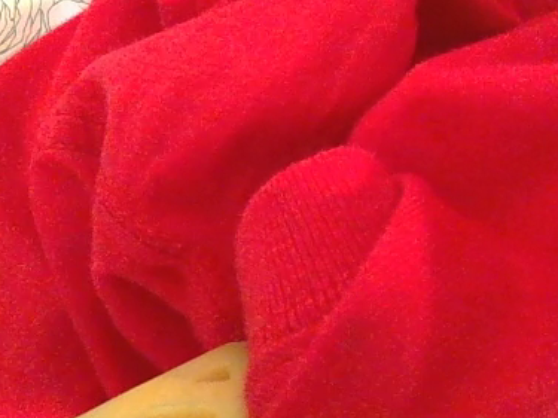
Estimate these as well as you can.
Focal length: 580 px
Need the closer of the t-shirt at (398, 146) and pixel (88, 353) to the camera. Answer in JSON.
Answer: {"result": "t-shirt at (398, 146)"}
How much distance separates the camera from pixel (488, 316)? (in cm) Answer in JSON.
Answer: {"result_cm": 6.6}
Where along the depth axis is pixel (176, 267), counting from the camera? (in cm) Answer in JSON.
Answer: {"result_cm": 10.1}
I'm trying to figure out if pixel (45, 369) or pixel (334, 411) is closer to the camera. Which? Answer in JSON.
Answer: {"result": "pixel (334, 411)"}
